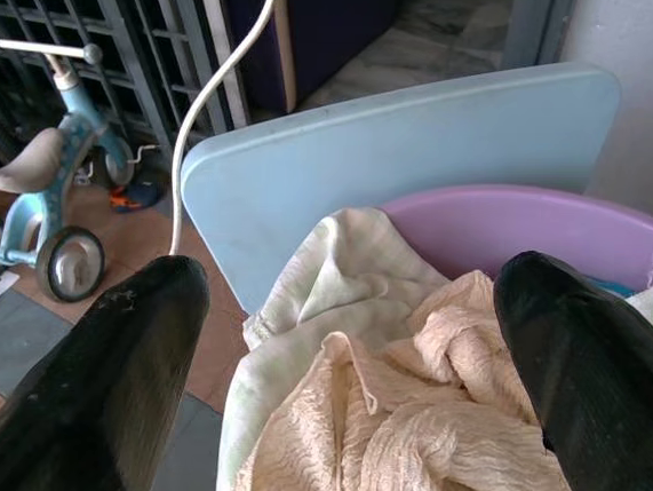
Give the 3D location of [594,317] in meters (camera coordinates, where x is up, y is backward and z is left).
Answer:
(-0.011, -0.070, -0.041)

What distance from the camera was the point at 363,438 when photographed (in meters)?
0.207

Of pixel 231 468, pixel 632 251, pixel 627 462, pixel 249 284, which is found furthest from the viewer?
pixel 249 284

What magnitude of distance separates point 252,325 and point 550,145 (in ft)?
0.967

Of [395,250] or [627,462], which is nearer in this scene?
[627,462]

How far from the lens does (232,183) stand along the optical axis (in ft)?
1.142

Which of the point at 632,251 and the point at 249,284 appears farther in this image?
the point at 249,284

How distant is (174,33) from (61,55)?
0.864 feet

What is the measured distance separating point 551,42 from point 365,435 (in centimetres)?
69.2

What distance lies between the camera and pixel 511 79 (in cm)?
36.1

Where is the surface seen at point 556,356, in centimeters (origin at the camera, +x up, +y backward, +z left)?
(-1.9, -7.8, -3.9)

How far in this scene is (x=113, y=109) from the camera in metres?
1.210

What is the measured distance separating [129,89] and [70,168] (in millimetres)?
263

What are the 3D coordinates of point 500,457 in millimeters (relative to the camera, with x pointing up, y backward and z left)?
(-90, -194, -74)

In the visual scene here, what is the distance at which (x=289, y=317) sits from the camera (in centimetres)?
27.9

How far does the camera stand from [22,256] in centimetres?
101.8

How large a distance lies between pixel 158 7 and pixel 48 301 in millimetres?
704

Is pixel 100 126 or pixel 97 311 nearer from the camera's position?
pixel 97 311

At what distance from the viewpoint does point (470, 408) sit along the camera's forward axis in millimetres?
212

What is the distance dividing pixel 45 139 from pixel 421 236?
1014 millimetres

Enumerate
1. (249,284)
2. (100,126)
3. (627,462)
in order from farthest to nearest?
1. (100,126)
2. (249,284)
3. (627,462)

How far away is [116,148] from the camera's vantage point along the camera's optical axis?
3.881 ft

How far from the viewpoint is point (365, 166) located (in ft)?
1.192
